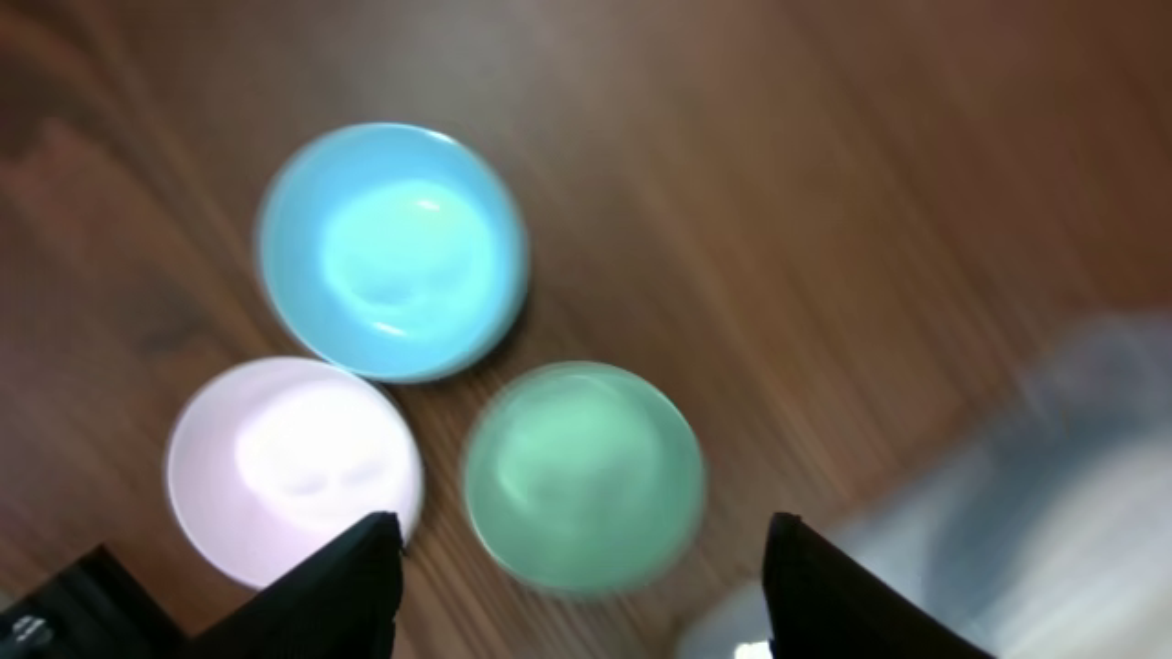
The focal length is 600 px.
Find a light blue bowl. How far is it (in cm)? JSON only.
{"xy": [392, 231], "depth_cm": 31.9}
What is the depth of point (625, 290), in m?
0.337
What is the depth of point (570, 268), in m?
0.332
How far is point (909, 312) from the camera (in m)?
0.355
